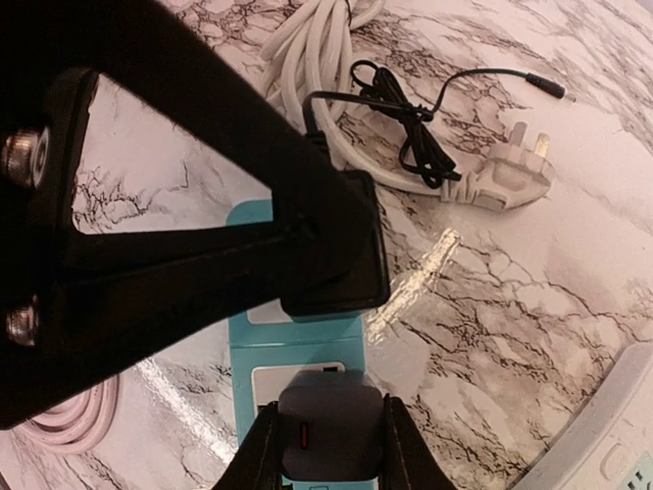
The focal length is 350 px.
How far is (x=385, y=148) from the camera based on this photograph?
17.4cm

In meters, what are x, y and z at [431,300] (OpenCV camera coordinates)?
(0.051, 0.026, 0.154)

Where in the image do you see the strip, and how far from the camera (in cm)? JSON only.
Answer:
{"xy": [297, 342], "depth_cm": 12.3}

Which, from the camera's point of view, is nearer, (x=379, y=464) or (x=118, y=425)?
(x=379, y=464)

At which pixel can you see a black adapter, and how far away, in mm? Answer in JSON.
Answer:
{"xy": [369, 276], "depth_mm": 80}

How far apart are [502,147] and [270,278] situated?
12.9 cm

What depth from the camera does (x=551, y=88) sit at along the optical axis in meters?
0.172

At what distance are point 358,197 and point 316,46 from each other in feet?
0.421

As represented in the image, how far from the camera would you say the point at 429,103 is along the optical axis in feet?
0.588

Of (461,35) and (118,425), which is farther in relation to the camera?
(461,35)

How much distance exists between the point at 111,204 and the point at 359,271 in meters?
0.167

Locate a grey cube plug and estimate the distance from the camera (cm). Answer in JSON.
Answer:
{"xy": [329, 434], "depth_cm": 8.3}

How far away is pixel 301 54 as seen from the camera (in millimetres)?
162

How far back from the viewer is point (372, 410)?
3.31 inches

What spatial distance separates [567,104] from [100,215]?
296 millimetres

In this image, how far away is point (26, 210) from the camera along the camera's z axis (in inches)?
1.26

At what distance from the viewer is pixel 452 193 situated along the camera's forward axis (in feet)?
0.507

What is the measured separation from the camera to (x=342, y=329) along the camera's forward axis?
0.122m

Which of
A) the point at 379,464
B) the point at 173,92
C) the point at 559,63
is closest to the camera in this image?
the point at 173,92

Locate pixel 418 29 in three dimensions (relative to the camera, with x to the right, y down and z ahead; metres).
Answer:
(0.066, -0.139, 0.195)
